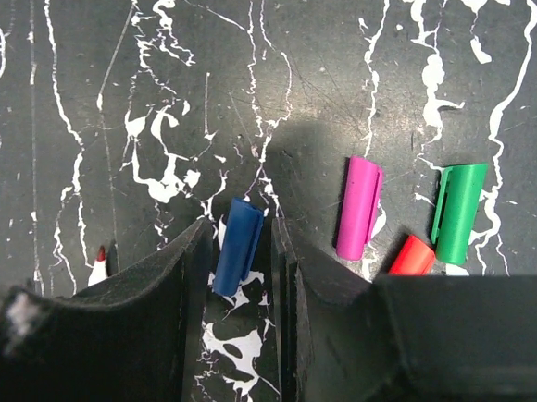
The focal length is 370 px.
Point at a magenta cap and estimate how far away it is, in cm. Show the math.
Pixel: (366, 176)
Opposite edges: (350, 260), (368, 161)
Size in the image = sqrt((368 - 350)^2 + (260 - 161)^2) = 101 px
Actual size ≈ 4.1 cm
Depth = focal length * actual size / size in the image = 370 * 4.1 / 101 = 15.0 cm
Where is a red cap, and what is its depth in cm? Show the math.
Pixel: (415, 259)
Opposite edges: (399, 253), (429, 270)
Size in the image = sqrt((429 - 399)^2 + (270 - 253)^2) = 34 px
Actual size ≈ 1.3 cm
Depth = focal length * actual size / size in the image = 370 * 1.3 / 34 = 14.1 cm
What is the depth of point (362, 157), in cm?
15.3
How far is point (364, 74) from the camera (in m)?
0.150
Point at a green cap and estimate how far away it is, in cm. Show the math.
Pixel: (462, 180)
Opposite edges: (443, 260), (466, 164)
Size in the image = sqrt((466 - 443)^2 + (260 - 164)^2) = 99 px
Actual size ≈ 4.0 cm
Depth = focal length * actual size / size in the image = 370 * 4.0 / 99 = 14.9 cm
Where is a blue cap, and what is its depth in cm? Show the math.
Pixel: (244, 221)
Opposite edges: (228, 295), (249, 203)
Size in the image = sqrt((249 - 228)^2 + (295 - 203)^2) = 94 px
Actual size ≈ 4.1 cm
Depth = focal length * actual size / size in the image = 370 * 4.1 / 94 = 16.1 cm
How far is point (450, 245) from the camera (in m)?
0.145
